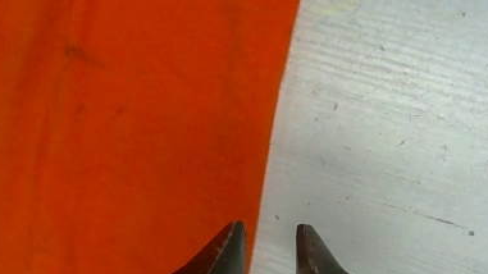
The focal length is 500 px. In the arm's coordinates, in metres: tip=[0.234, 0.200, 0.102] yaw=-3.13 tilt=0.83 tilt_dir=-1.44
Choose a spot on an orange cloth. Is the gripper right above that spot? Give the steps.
Orange cloth: pixel (86, 21)
Spot straight below the gripper: (301, 204)
Error right in the picture ≈ -0.104 m
Error up in the picture ≈ 0.086 m
Picture right, in the arm's axes = (cos(yaw), sin(yaw)) = (cos(-3.13), sin(-3.13)) = (-1.000, -0.012)
Picture up, in the arm's axes = (-sin(yaw), cos(yaw)) = (0.012, -1.000)
Move = error right × picture right + error up × picture up = -0.104 × (-1.000, -0.012) + 0.086 × (0.012, -1.000) = (0.105, -0.085) m
Target = tip + move = (0.234, 0.200) + (0.105, -0.085) = (0.339, 0.115) m
Length of the move = √(0.105² + (-0.085)²) = 0.135 m
Lined up (within 0.02 m)? 0.135 ≥ 0.02, so no
